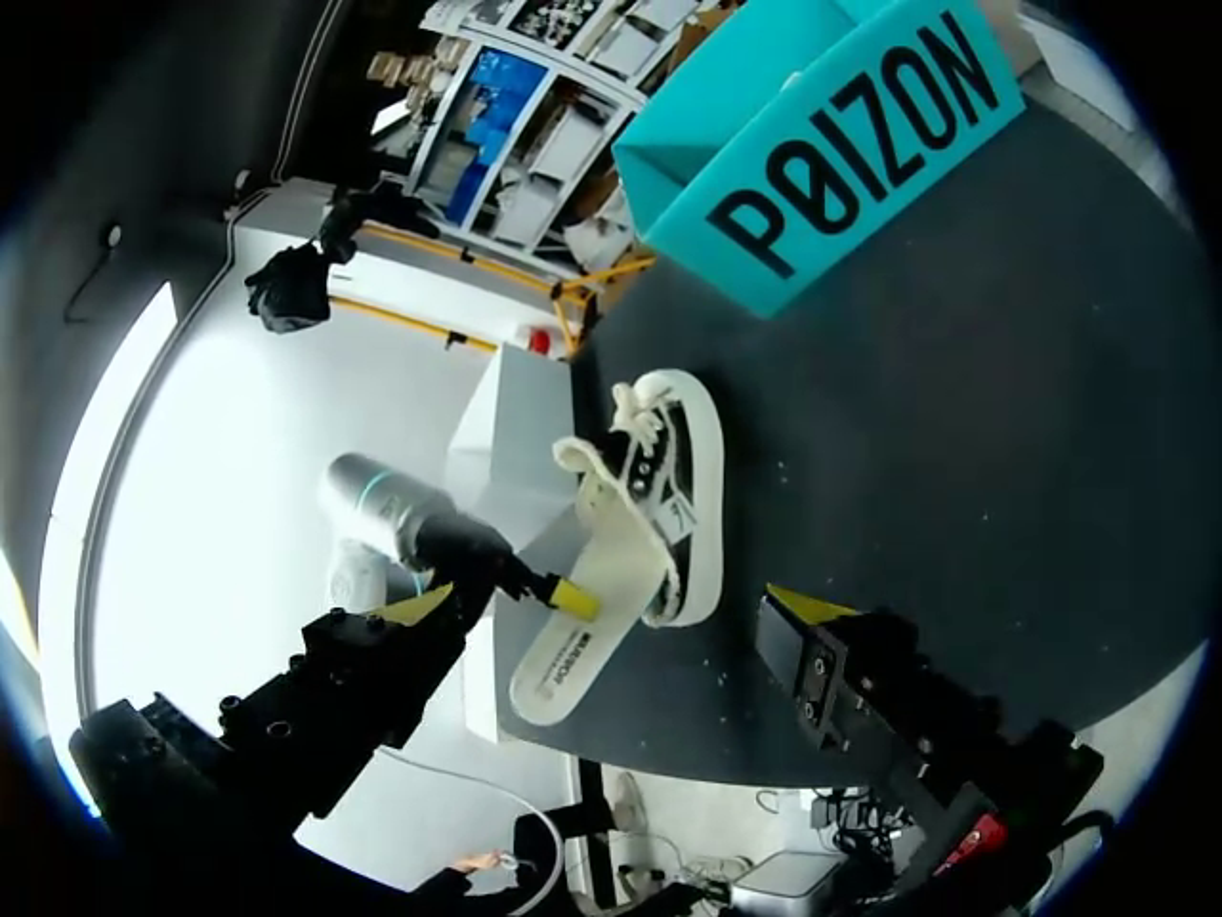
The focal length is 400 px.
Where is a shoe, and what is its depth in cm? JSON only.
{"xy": [659, 459], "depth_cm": 35.5}
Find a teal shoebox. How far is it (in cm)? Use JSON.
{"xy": [837, 157], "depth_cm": 20.4}
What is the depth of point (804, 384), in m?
0.311
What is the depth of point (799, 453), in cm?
30.4
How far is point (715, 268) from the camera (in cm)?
30.9
